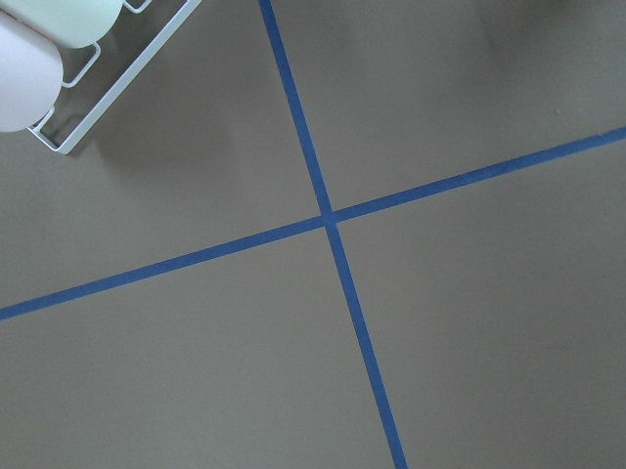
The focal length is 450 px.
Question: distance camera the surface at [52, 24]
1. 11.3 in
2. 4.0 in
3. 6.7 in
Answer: 1

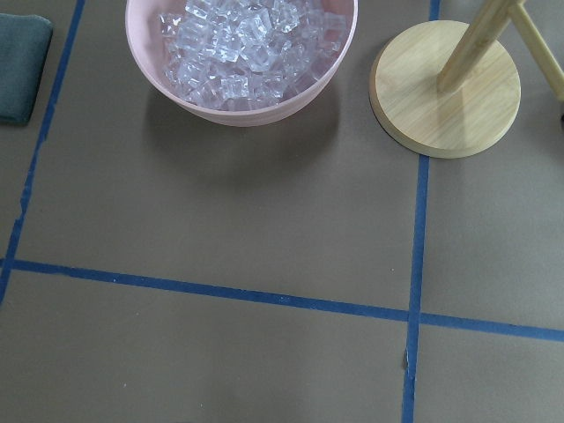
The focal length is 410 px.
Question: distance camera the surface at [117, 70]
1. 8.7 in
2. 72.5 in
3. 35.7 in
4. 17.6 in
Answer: 4

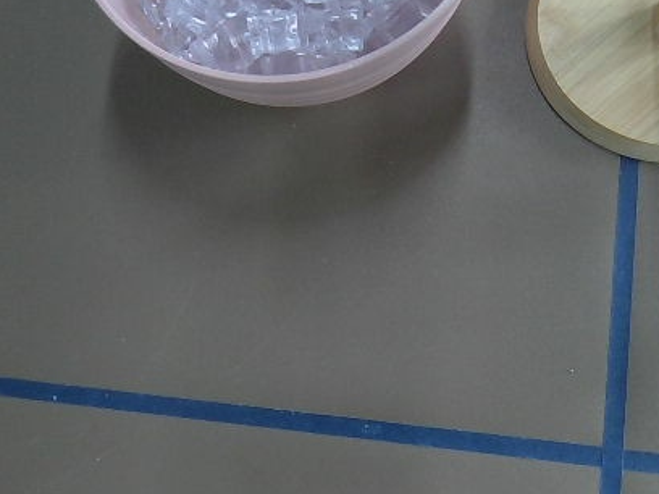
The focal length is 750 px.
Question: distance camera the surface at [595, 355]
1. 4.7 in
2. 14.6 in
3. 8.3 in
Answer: 2

